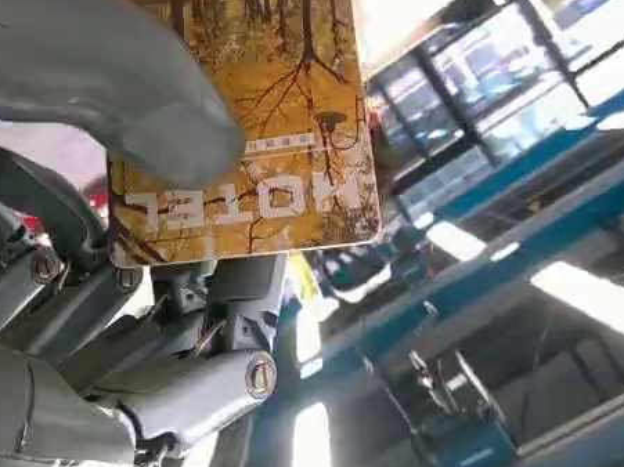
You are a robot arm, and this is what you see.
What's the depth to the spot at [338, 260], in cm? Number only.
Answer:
209.5
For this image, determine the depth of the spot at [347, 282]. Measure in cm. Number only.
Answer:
209.2
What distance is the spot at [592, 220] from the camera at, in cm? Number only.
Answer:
395.2
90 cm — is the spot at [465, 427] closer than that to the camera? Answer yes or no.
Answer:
no
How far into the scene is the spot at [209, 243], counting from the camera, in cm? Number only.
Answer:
12.0
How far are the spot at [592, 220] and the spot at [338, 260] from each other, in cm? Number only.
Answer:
246.7
